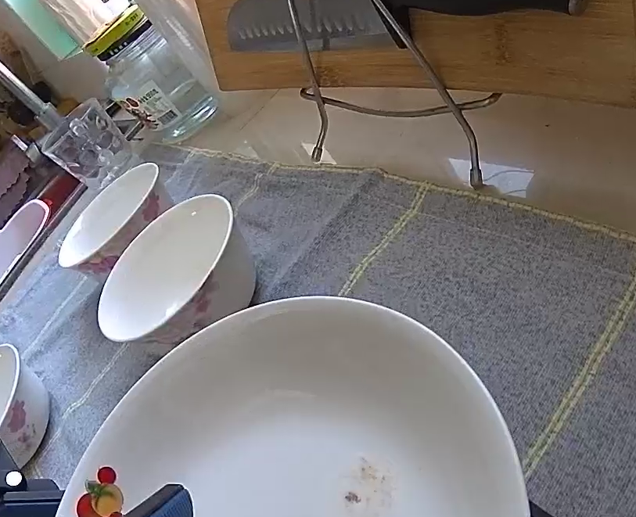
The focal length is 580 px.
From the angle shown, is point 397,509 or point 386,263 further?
point 386,263

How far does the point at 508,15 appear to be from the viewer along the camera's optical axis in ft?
0.865

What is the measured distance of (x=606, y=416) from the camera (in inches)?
8.08

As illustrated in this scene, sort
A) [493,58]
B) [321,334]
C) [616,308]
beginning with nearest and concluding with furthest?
1. [321,334]
2. [616,308]
3. [493,58]

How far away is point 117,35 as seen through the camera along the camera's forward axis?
21.74 inches

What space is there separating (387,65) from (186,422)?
0.809ft

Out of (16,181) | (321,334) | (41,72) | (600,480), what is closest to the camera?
(321,334)

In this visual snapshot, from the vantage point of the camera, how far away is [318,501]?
158 millimetres

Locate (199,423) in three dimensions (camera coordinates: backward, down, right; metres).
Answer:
(-0.190, 0.055, -0.041)

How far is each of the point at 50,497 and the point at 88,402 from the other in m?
0.203

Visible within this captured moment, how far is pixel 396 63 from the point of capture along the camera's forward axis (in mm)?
335

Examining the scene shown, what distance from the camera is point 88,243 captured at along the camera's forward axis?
47.7 centimetres

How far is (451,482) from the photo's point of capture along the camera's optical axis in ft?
0.428

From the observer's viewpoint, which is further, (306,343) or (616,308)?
(616,308)

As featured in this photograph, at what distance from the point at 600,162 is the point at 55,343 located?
0.451m

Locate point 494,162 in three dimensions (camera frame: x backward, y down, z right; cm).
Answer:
(-34.0, -6.1, 10.6)

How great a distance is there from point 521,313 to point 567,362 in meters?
0.036

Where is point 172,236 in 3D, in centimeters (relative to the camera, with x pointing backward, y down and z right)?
(-38.8, -1.7, -9.9)

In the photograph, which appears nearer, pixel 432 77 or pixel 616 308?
pixel 616 308

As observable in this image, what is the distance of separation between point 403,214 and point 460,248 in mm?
55

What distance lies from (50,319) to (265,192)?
0.256 m

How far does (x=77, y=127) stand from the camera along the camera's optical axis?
22.27 inches

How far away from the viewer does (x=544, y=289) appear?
263 millimetres
